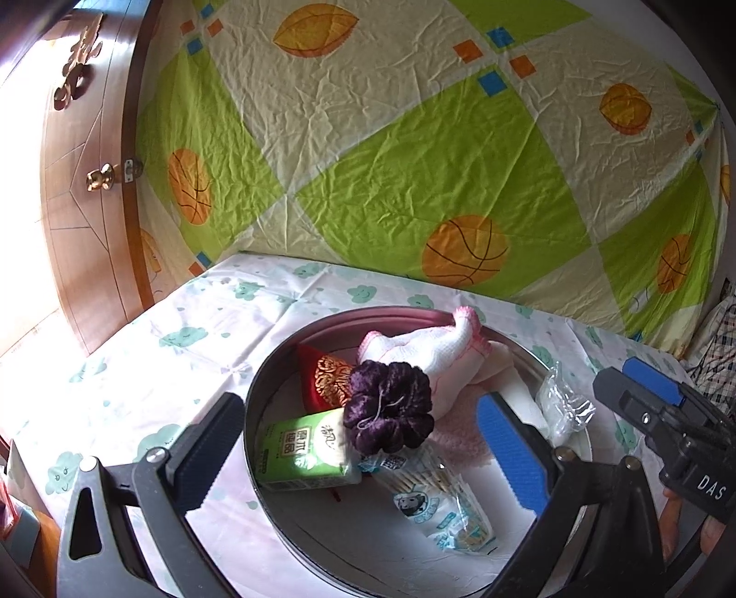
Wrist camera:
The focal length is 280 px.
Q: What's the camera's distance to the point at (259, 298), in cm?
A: 40.2cm
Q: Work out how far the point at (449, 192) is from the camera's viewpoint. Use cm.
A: 39.2cm
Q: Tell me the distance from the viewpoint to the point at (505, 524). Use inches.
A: 5.8in
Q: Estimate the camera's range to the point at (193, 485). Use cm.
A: 6.2cm
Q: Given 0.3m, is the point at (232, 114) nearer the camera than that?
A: no
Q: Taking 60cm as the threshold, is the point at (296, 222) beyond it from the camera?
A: no
